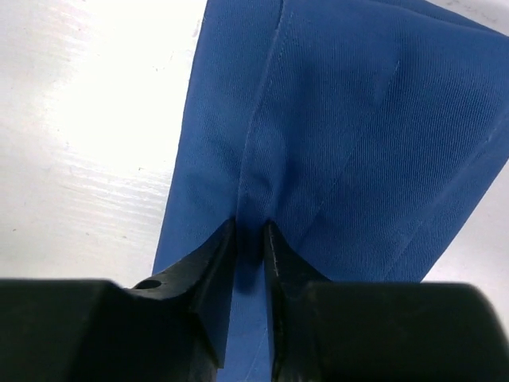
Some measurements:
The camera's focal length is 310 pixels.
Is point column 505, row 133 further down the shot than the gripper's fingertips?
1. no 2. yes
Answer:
1
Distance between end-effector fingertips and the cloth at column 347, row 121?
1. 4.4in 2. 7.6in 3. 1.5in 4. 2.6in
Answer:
4
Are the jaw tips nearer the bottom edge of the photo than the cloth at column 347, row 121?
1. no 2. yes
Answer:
2
